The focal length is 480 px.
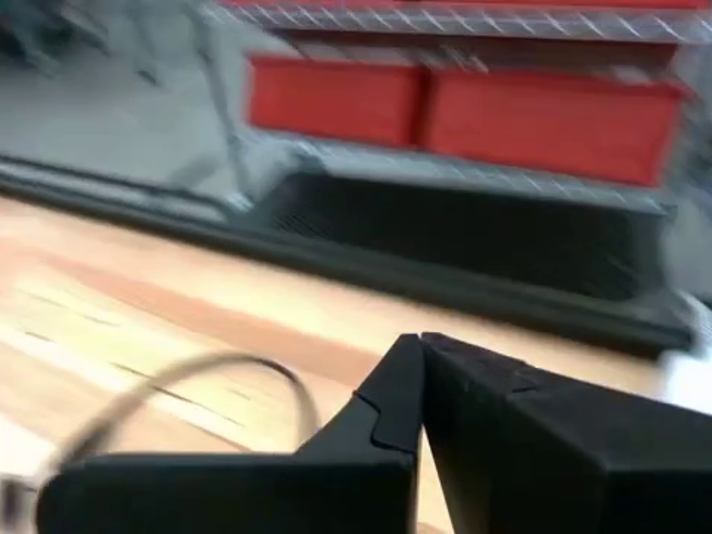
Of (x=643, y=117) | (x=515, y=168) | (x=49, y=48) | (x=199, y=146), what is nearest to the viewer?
(x=643, y=117)

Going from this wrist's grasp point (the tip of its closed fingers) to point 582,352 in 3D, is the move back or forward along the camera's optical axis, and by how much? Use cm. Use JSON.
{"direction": "forward", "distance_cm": 18.4}

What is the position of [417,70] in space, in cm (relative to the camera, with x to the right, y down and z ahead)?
(15.6, -49.5, 120.6)

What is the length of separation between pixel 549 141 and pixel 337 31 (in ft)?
1.966

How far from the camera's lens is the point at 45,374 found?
1.062 feet

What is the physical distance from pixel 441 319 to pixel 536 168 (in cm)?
87.9

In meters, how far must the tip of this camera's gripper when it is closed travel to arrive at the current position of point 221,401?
0.216

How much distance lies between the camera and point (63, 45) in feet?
13.184

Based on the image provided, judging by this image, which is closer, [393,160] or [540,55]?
[540,55]

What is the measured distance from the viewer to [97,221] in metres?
0.472

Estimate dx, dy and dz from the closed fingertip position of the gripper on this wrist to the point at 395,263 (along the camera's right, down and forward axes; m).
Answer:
(0.015, -0.022, 0.246)

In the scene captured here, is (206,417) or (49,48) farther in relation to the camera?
(49,48)

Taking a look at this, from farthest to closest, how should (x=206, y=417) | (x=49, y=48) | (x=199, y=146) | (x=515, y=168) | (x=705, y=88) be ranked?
(x=49, y=48), (x=199, y=146), (x=515, y=168), (x=705, y=88), (x=206, y=417)

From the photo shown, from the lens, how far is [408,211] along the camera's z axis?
27.89 inches

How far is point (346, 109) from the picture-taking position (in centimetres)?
129.9

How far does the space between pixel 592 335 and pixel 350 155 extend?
109.7 centimetres

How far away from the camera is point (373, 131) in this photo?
4.173 ft

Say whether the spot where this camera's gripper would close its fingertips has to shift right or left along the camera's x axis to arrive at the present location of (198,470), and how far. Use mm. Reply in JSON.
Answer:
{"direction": "left", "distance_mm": 25}

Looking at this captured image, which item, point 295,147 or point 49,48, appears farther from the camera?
point 49,48

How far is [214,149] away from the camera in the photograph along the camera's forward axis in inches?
91.41

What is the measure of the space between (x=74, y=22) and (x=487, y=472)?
489.2 centimetres

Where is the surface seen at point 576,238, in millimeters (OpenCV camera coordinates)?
(291, -38, 624)

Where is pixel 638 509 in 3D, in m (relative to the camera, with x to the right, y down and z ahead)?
(0.021, 0.018, 0.035)

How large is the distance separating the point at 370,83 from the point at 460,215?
70.7 cm

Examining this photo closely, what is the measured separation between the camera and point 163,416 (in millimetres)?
288

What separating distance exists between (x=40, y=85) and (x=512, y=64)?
3506mm

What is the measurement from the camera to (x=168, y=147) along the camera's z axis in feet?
7.827
